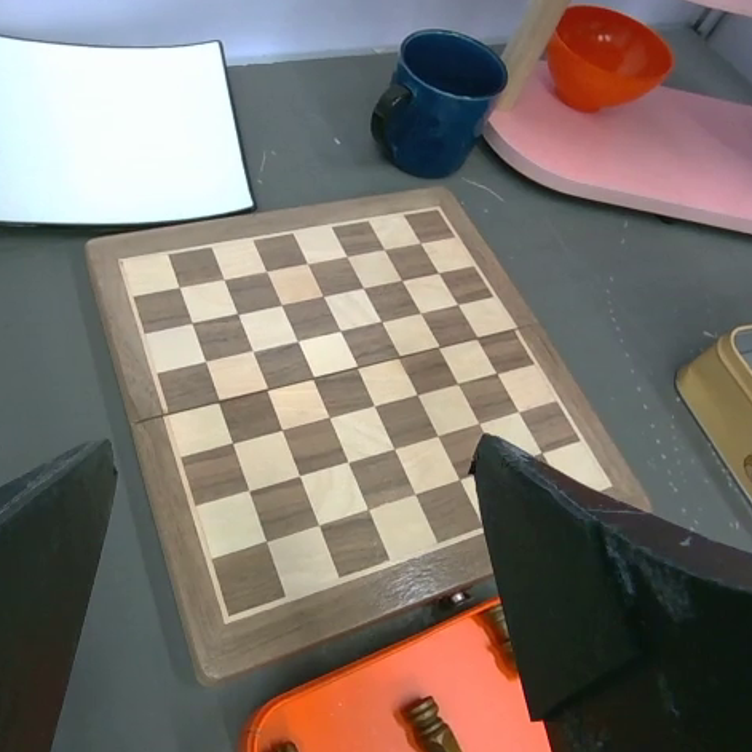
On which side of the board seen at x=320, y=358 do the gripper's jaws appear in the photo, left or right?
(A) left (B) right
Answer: (A) left
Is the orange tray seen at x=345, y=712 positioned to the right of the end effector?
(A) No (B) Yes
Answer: (B) Yes
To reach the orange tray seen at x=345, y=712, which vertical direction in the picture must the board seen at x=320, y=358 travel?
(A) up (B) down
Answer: (B) down
